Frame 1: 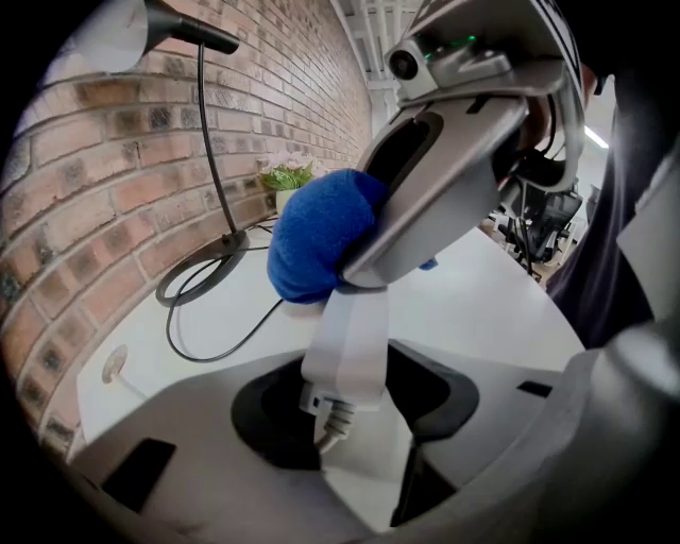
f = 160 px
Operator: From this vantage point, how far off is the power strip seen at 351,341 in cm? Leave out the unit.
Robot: 6
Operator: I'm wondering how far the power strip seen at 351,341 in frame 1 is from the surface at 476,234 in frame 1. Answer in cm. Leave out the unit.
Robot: 37
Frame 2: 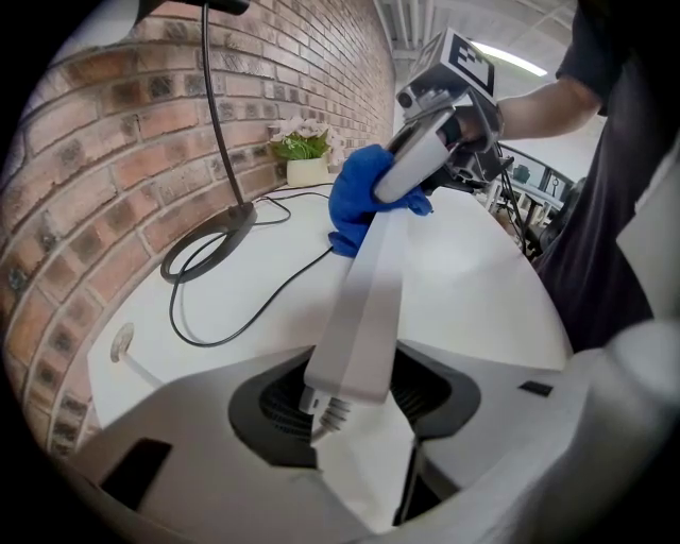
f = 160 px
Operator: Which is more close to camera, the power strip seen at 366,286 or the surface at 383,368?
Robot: surface at 383,368
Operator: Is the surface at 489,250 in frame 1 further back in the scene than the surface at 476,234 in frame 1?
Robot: nope
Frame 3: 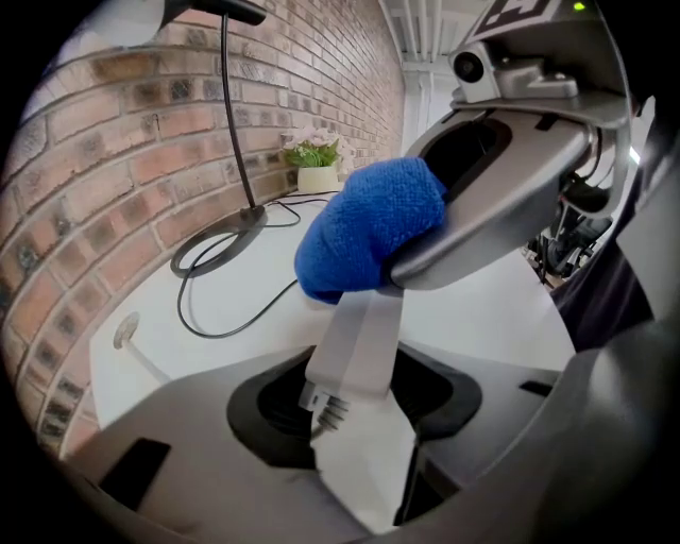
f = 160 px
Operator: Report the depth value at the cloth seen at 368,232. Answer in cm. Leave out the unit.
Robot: 6
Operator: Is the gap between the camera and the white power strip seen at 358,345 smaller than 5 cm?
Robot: nope
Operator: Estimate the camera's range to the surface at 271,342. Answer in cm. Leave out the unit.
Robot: 11
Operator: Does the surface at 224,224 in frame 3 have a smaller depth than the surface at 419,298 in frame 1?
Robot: nope
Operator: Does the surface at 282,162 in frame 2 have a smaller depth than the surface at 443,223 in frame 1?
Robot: nope
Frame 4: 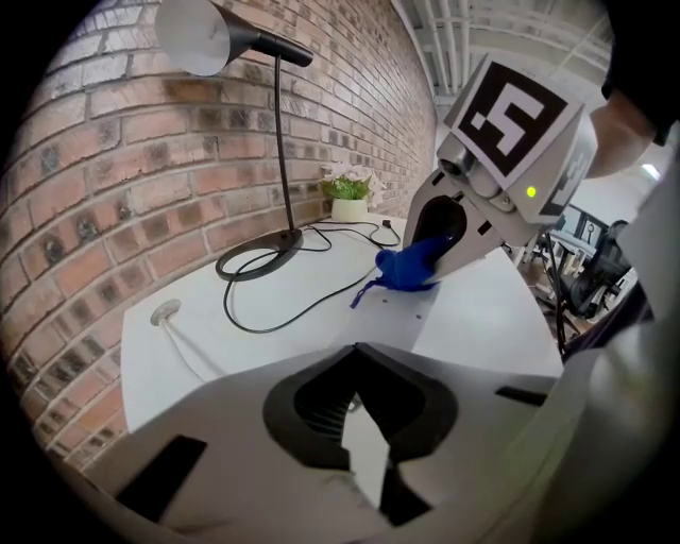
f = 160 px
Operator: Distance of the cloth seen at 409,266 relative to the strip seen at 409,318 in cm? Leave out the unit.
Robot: 7
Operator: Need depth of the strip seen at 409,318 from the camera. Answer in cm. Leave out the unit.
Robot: 18
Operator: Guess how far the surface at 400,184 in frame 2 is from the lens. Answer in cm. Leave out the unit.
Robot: 13
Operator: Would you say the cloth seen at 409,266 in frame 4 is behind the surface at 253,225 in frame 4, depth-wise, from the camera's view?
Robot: nope
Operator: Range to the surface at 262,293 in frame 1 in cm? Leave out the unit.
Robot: 17
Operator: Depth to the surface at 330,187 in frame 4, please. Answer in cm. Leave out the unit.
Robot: 48
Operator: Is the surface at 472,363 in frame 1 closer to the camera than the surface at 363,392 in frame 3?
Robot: nope
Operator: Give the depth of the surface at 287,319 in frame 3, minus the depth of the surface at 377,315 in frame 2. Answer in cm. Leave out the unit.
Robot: 3
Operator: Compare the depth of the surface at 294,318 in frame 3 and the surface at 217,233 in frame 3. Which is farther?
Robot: surface at 217,233 in frame 3
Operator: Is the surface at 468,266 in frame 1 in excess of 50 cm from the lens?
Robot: nope
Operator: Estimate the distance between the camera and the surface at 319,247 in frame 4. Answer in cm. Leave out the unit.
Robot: 35
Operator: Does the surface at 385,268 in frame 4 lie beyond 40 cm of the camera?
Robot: nope
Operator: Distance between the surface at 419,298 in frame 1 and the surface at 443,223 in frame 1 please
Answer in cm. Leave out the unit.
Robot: 11
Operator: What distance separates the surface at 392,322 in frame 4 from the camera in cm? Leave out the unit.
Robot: 18
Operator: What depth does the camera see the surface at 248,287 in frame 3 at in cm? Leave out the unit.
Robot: 16
